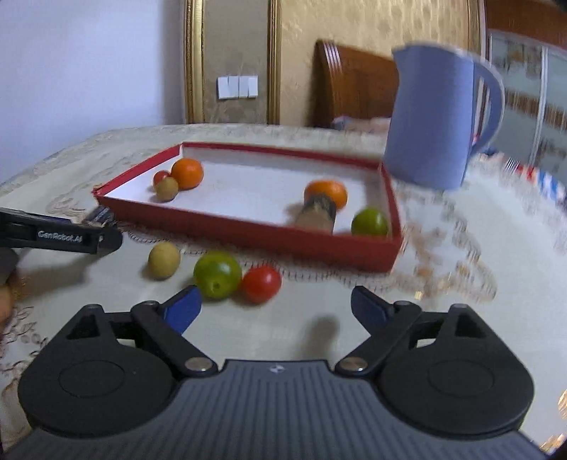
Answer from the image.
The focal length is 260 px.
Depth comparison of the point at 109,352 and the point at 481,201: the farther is the point at 481,201.
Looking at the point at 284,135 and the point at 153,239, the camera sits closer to the point at 153,239.
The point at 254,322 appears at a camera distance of 16.6 centimeters.
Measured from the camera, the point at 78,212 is 28.4 centimeters away.
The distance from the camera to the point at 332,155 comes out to 35.6 centimeters.
